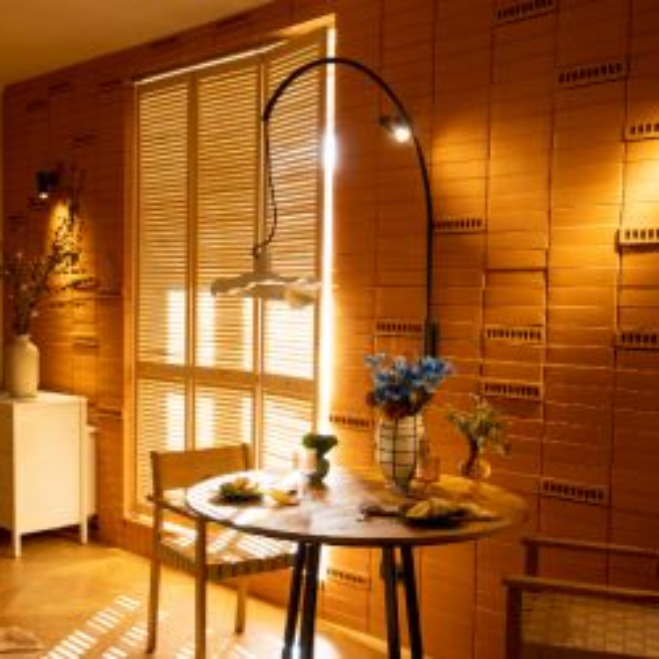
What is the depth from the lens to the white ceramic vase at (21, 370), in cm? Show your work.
Edge pixels: (23, 334), (23, 398)
Physical size across the line of sight ~ 34.9 cm
Apparent size = 398 - 334 = 64 px
Focal length ~ 810 px
Depth = focal length * physical size / apparent size = 810 * 34.9 / 64 = 441.7 cm
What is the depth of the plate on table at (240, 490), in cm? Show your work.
Edge pixels: (217, 492), (263, 493)
Physical size across the line of sight ~ 13.6 cm
Apparent size = sqrt((263 - 217)**2 + (493 - 492)**2) = 46 px
Depth = focal length * physical size / apparent size = 810 * 13.6 / 46 = 239.5 cm
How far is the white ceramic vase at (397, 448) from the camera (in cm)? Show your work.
Edge pixels: (405, 416), (405, 490)
Physical size across the line of sight ~ 22.9 cm
Apparent size = 490 - 416 = 74 px
Depth = focal length * physical size / apparent size = 810 * 22.9 / 74 = 250.7 cm
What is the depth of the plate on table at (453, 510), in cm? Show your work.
Edge pixels: (398, 516), (492, 512)
Physical size across the line of sight ~ 25.3 cm
Apparent size = sqrt((492 - 398)**2 + (516 - 512)**2) = 94 px
Depth = focal length * physical size / apparent size = 810 * 25.3 / 94 = 218.0 cm
